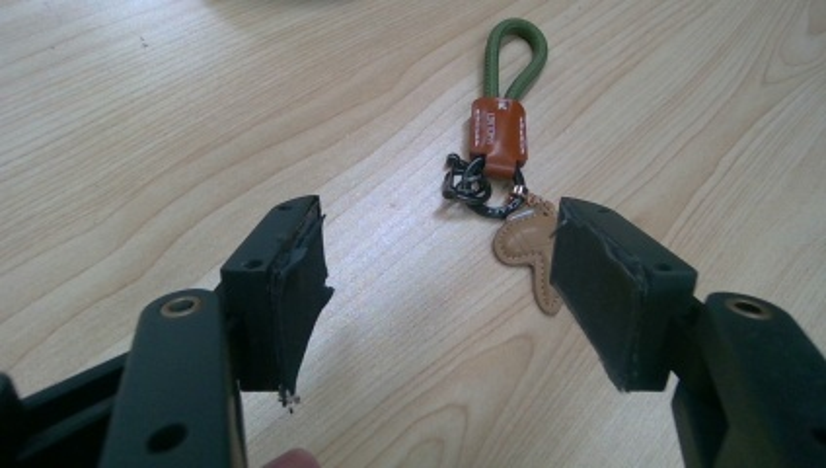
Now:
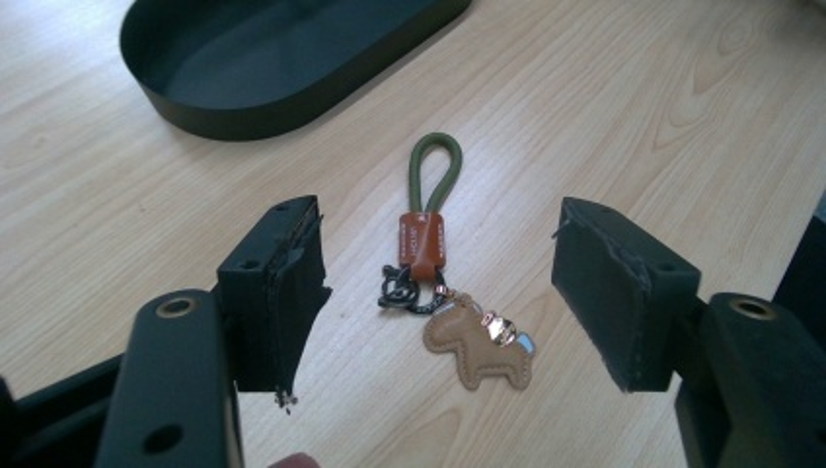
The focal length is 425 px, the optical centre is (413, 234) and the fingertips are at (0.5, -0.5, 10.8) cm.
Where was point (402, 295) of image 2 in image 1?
[470, 190]
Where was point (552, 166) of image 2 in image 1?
[648, 82]
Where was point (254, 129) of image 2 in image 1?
out of view
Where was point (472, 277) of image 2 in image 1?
[555, 185]
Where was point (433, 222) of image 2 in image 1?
[514, 113]
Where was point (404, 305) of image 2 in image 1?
[472, 201]
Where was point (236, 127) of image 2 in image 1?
out of view
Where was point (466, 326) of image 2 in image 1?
[548, 238]
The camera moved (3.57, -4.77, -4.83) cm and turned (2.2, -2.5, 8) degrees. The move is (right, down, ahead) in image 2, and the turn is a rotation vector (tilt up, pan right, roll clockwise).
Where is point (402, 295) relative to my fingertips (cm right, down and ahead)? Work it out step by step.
In image 1: (470, 190)
Lens distortion: small
With the camera's turn undone = (470, 190) rotated by (-2.2, 2.5, -8) degrees = (483, 197)
Disparity in y = 197 - 295 = -98 px
Pixels from centre = 197 - 234 = -37 px
Depth = (focal length × move down - pixels from centre × move ahead) / disparity = (425 × (-4.77) - (-37) × (-4.83)) / (-98) = (-2027.25 - 178.71) / (-98) = -2205.96 / (-98) = 22.5 cm
Right of the camera = (x - centre x) × depth / focal length = (402 - 413) × 22.5 / 425 = -0.6 cm
Down from the camera = (y - centre y) × depth / focal length = (295 - 234) × 22.5 / 425 = 3.2 cm
From the fingertips = (right, down, depth) - fingertips = (-0.6, 3.2, 22.5) - (0.5, -0.5, 10.8) = (-1.1, 3.7, 11.7) cm
Would the fingertips close on that exact spot? no
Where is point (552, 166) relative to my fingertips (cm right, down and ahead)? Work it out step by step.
In image 1: (648, 82)
Lens distortion: small
With the camera's turn undone = (648, 82) rotated by (-2.2, 2.5, -8) degrees = (646, 64)
Disparity in y = 64 - 166 = -102 px
Pixels from centre = 64 - 234 = -170 px
Depth = (focal length × move down - pixels from centre × move ahead) / disparity = (425 × (-4.77) - (-170) × (-4.83)) / (-102) = (-2027.25 - 821.1) / (-102) = -2848.35 / (-102) = 27.9 cm
Right of the camera = (x - centre x) × depth / focal length = (552 - 413) × 27.9 / 425 = 9.1 cm
Down from the camera = (y - centre y) × depth / focal length = (166 - 234) × 27.9 / 425 = -4.5 cm
From the fingertips = (right, down, depth) - fingertips = (9.1, -4.5, 27.9) - (0.5, -0.5, 10.8) = (8.6, -4.0, 17.1) cm
Would the fingertips close on that exact spot? no
